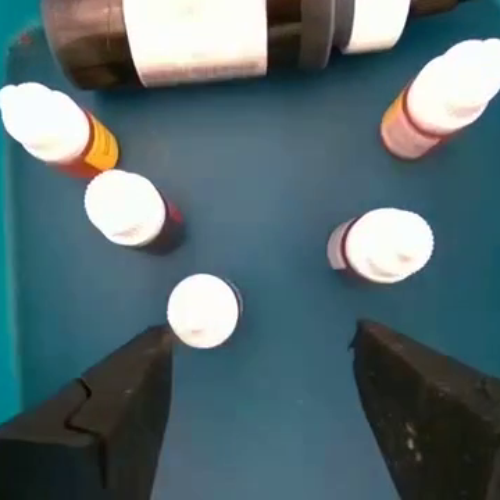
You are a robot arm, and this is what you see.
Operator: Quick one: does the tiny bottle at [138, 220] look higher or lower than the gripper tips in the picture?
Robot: In the picture, the tiny bottle at [138, 220] appears higher than the gripper tips.
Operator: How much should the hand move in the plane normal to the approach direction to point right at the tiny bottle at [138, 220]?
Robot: The gripper should go 3.0 centimeters left and 2.5 centimeters up.
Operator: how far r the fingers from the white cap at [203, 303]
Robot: That's about 1.5 centimeters.
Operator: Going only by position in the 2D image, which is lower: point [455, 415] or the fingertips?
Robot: In the 2D image, point [455, 415] appears lower than the fingertips.
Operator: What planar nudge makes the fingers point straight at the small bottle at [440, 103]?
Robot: 4.4 centimeters right and 5.3 centimeters up.
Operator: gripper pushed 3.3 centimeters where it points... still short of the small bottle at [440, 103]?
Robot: no
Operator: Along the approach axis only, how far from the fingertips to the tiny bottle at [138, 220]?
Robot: I'd say 1.2 centimeters.
